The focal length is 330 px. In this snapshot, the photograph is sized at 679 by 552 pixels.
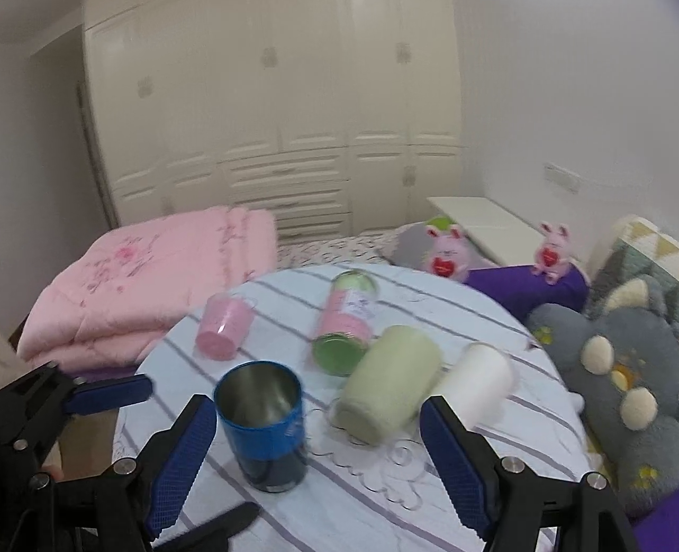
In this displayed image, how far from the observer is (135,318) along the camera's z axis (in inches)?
31.33

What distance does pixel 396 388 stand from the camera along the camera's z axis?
27.3 centimetres

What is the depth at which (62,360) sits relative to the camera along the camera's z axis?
76.4 cm

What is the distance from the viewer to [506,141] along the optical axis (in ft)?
4.88

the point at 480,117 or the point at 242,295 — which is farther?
the point at 480,117

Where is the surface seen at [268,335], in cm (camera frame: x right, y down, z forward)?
(-9.7, 8.1, 43.3)

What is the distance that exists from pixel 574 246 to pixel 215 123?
1.99m

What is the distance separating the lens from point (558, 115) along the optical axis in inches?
41.25

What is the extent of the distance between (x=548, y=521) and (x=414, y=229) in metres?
1.47

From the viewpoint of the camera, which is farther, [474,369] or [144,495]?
[474,369]

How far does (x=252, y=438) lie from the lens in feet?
0.63

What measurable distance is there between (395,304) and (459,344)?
12.0cm

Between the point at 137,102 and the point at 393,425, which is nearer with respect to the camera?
the point at 393,425

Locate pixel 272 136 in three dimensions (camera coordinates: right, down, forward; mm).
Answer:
(-386, -854, 1832)

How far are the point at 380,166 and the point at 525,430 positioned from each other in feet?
6.34

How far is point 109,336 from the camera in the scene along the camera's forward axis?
0.80 metres

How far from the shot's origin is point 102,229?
2.95 metres

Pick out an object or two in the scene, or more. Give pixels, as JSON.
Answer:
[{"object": "grey plush", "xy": [640, 377]}]
